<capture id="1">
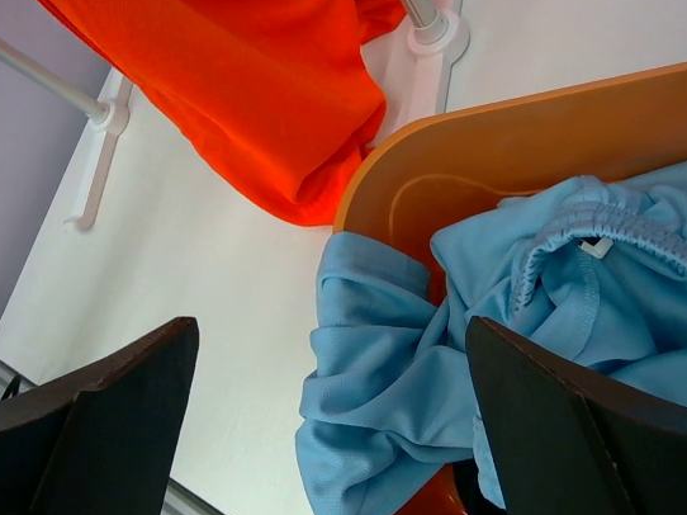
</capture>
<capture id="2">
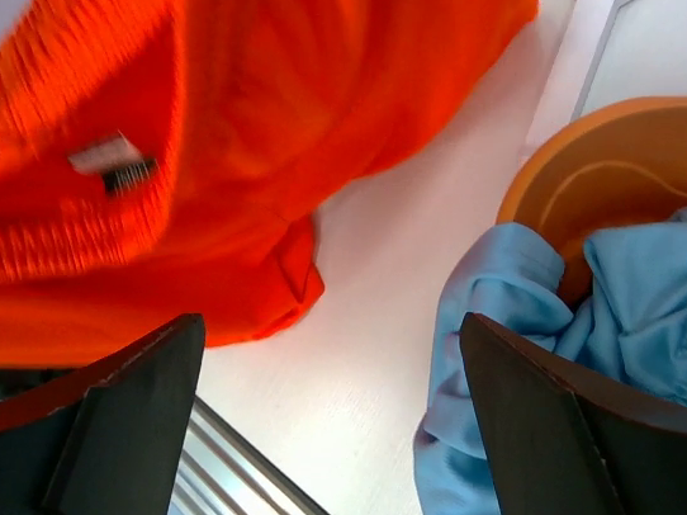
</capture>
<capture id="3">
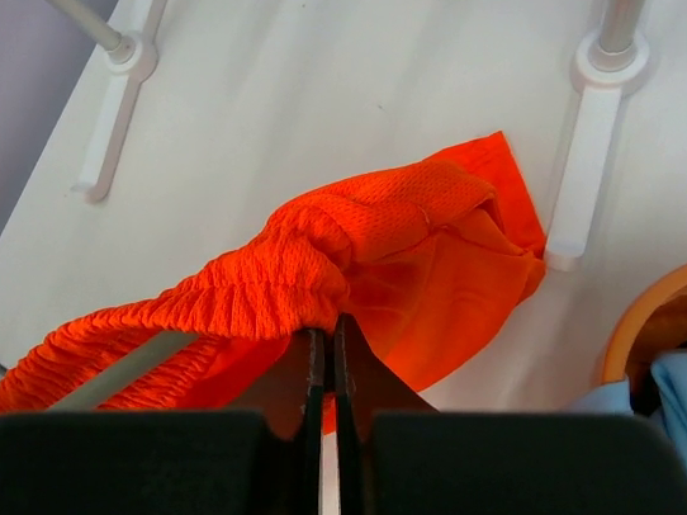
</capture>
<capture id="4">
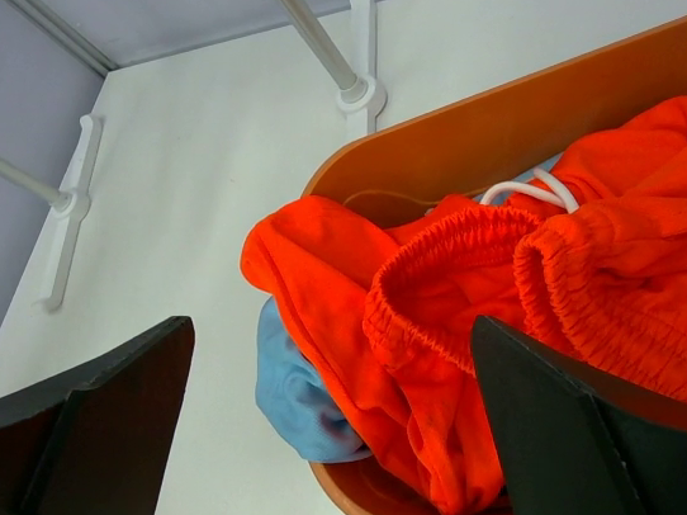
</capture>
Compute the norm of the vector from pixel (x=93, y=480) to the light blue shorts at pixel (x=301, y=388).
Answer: My estimate is 227 millimeters.
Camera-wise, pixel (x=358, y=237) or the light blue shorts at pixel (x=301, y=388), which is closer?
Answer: Looks like the light blue shorts at pixel (x=301, y=388).
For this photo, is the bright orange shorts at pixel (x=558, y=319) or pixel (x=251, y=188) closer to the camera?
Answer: Pretty sure it's the bright orange shorts at pixel (x=558, y=319).
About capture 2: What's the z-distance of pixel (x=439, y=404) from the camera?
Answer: Its depth is about 240 millimeters.
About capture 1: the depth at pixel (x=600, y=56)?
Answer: That's 440 millimeters.
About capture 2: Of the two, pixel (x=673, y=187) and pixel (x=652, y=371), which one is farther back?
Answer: It would be pixel (x=673, y=187).
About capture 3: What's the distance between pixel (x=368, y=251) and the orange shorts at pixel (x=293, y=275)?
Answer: The distance is about 31 millimeters.
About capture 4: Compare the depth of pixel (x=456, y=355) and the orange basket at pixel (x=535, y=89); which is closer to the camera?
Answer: Pixel (x=456, y=355), it seems.
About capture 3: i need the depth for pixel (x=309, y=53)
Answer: Depth: 532 millimeters.
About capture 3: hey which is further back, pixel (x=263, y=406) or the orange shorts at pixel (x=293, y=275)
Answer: Looks like the orange shorts at pixel (x=293, y=275).
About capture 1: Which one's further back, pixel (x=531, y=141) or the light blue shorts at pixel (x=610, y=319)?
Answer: pixel (x=531, y=141)
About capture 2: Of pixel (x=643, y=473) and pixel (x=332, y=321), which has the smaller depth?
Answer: Looks like pixel (x=643, y=473).
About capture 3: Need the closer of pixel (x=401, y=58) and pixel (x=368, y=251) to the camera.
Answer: Looks like pixel (x=368, y=251).
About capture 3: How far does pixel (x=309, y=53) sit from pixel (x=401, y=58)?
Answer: About 102 millimeters apart.
